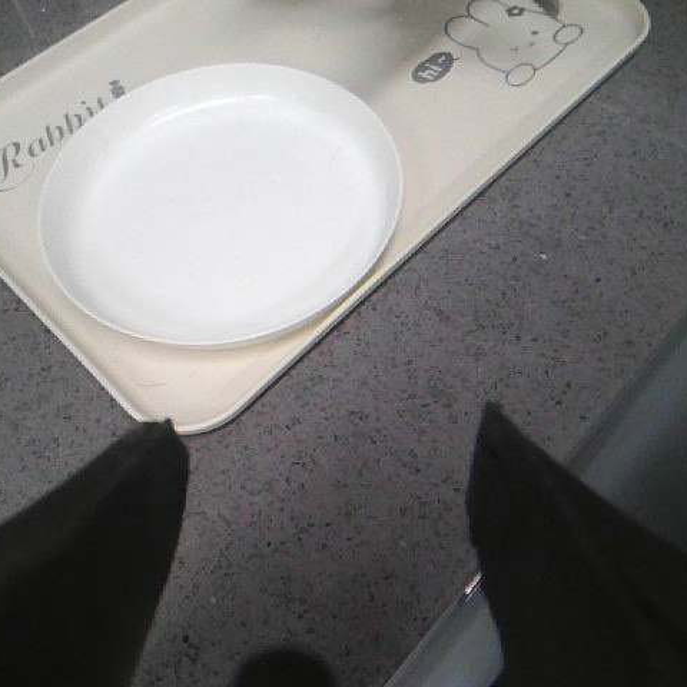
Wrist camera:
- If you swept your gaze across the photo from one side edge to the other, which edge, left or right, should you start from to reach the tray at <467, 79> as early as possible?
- right
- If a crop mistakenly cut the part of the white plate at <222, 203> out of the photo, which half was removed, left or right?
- left
